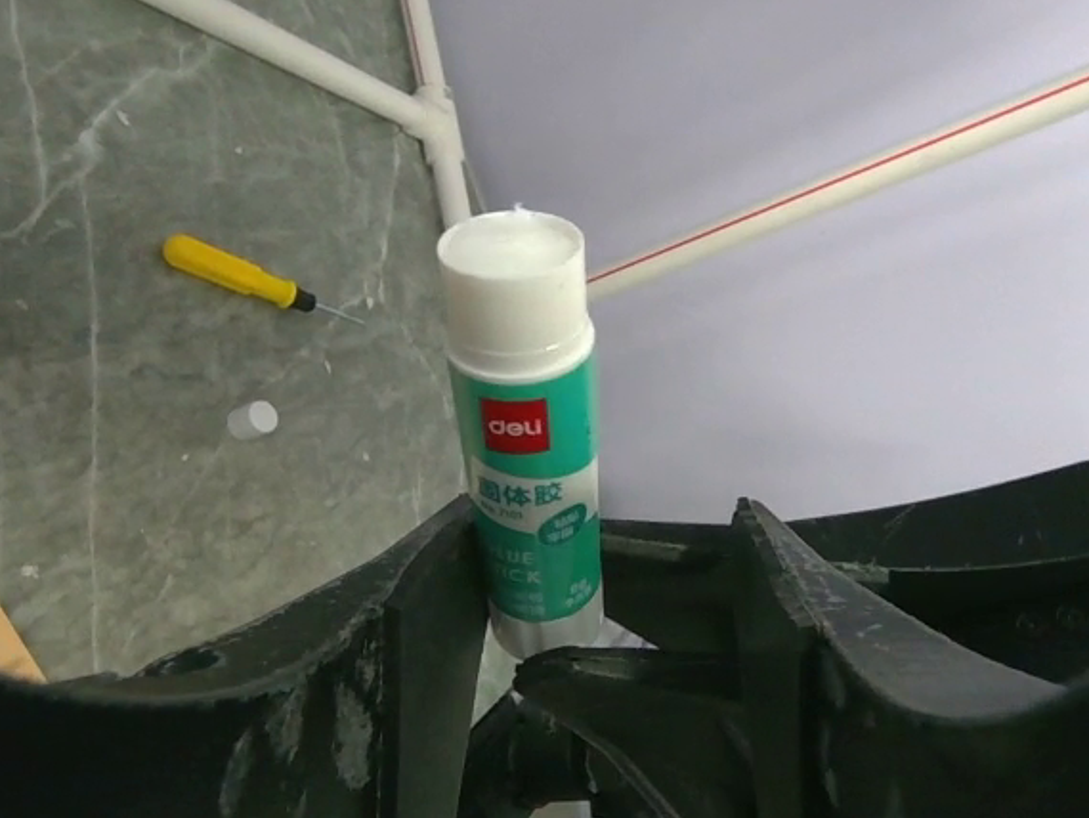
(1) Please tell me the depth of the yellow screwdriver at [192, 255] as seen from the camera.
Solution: The yellow screwdriver at [192, 255] sits 18.9 inches from the camera.
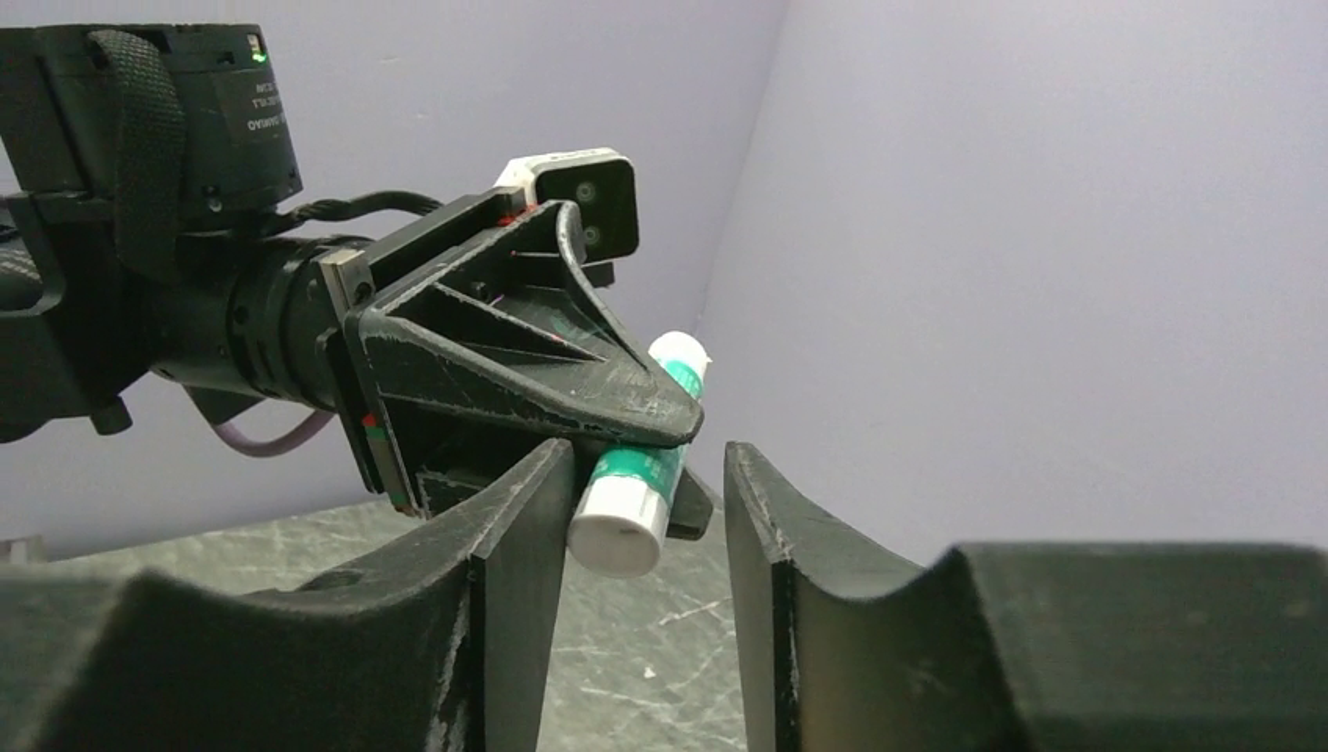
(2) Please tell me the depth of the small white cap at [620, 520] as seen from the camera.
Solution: The small white cap at [620, 520] sits 5.3 inches from the camera.
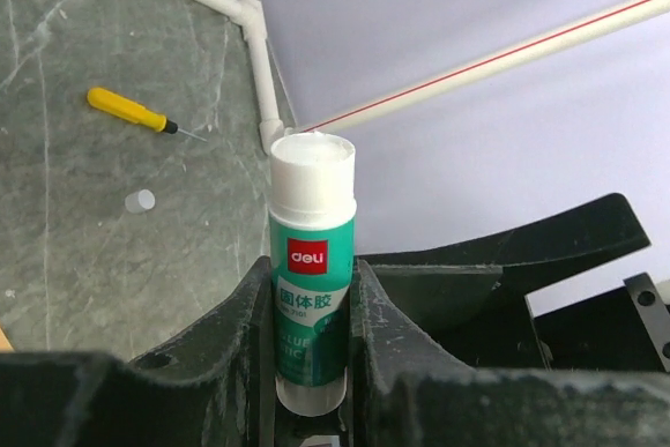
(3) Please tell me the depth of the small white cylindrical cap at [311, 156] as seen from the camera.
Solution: The small white cylindrical cap at [311, 156] sits 4.0 inches from the camera.
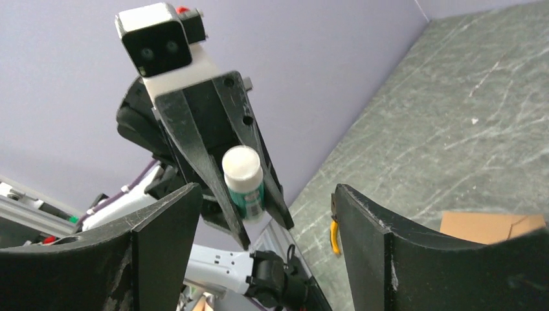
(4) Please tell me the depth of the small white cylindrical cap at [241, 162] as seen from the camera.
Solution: The small white cylindrical cap at [241, 162] sits 5.3 inches from the camera.
